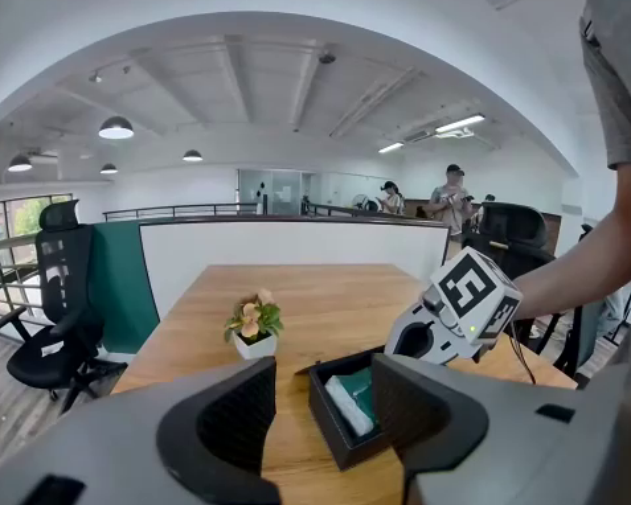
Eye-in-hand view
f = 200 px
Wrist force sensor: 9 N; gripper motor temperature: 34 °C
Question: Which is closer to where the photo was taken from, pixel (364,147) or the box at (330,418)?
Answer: the box at (330,418)

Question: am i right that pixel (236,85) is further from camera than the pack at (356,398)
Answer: yes

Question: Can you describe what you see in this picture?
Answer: A gripper reaches over a wooden table holding a small potted plant and an open black box, while a person's arm at the right works a device with a black-and-white marker cube, in a bright office with people in the background.

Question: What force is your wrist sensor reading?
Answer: 9 N

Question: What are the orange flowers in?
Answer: A small white pot.

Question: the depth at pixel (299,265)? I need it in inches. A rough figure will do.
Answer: about 40 inches

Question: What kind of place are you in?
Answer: It looks like a bright, open office.

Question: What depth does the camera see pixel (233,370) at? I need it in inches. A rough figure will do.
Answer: about 3 inches

